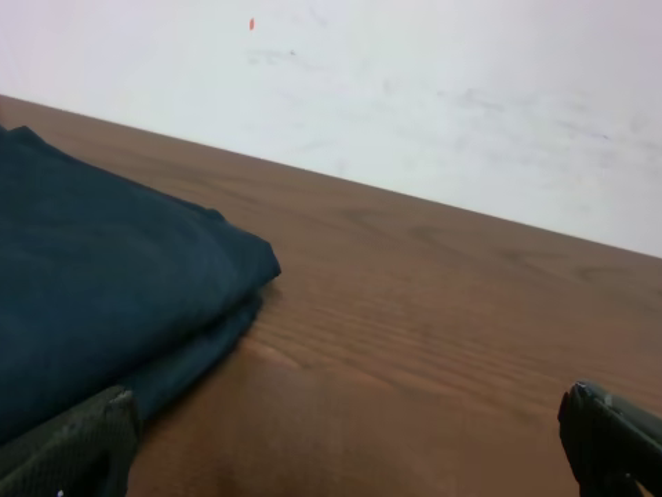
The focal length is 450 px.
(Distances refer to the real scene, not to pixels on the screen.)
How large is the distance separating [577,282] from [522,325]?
138 mm

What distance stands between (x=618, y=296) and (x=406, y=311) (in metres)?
0.27

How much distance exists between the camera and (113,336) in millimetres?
190

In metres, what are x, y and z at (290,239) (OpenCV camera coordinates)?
(-0.041, -0.009, 0.464)

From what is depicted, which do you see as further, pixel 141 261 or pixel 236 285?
pixel 236 285

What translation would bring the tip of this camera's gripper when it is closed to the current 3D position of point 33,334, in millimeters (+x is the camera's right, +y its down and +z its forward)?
(-109, -3, 67)

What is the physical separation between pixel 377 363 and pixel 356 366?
0.02 meters

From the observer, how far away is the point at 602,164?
1.757 feet

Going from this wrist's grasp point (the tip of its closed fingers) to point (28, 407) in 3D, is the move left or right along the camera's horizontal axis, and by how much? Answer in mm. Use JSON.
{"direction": "left", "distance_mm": 106}

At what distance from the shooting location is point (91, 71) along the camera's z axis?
0.60 metres

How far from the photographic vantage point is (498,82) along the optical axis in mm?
514

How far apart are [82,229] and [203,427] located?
0.13 metres

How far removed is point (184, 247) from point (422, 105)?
384 mm

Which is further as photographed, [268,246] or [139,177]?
[139,177]

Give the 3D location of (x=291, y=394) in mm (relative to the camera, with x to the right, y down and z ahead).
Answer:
(-26, 97, 301)

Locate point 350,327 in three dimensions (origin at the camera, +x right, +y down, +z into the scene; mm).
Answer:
(17, 65, 366)

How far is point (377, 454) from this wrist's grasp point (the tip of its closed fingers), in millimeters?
203

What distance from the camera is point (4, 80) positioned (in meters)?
0.64

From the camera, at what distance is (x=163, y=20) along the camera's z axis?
0.55 meters

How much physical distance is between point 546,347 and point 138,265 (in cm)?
34.1

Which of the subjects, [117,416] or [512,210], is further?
[512,210]

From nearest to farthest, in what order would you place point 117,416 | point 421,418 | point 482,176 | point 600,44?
point 117,416 < point 421,418 < point 600,44 < point 482,176

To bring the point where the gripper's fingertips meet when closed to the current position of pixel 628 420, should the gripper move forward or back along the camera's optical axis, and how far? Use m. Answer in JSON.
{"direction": "back", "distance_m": 0.022}

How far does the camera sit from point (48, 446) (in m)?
0.07

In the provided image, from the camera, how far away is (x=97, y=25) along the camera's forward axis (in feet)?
1.88

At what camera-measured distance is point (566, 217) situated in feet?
1.89

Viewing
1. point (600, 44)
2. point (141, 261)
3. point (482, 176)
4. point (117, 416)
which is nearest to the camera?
point (117, 416)
